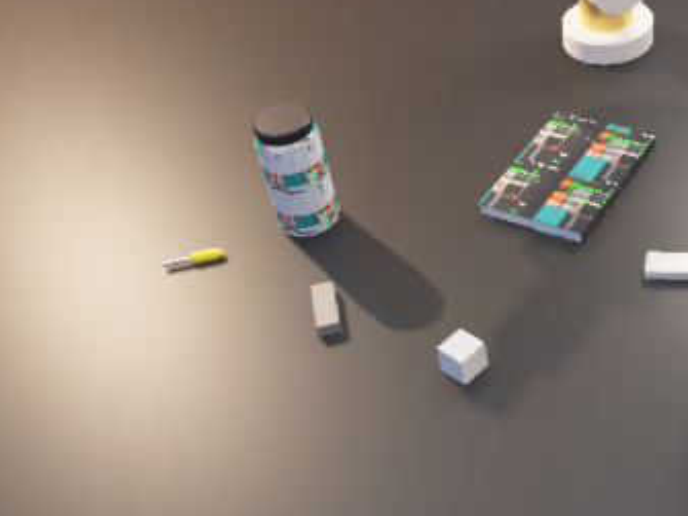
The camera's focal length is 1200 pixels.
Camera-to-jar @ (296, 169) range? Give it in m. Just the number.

1.24

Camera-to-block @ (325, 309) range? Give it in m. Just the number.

1.20

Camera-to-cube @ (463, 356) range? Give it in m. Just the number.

1.09

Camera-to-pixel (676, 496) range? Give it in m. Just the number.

0.96

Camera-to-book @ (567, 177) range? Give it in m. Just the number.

1.27

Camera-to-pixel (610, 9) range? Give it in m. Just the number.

1.40

